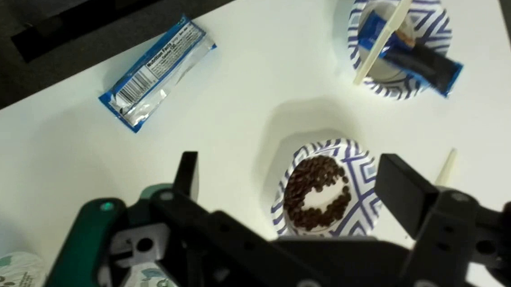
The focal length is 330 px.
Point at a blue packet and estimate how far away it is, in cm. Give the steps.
Location: (159, 72)
Opposite edges: (142, 56), (174, 87)
Apparent size = √((174 − 142)² + (87 − 56)²) = 45 px
Physical size ≈ 4.3 cm
Distance from the camera = focal length × physical size / apparent size = 330 × 4.3 / 45 = 31.5 cm
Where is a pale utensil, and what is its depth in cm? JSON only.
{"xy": [389, 29], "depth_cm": 39.0}
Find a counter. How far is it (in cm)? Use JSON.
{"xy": [240, 92], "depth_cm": 37.9}
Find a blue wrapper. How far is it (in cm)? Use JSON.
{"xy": [423, 62], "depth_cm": 40.3}
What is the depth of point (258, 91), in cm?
38.5
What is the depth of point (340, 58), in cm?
41.2
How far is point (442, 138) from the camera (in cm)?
48.1
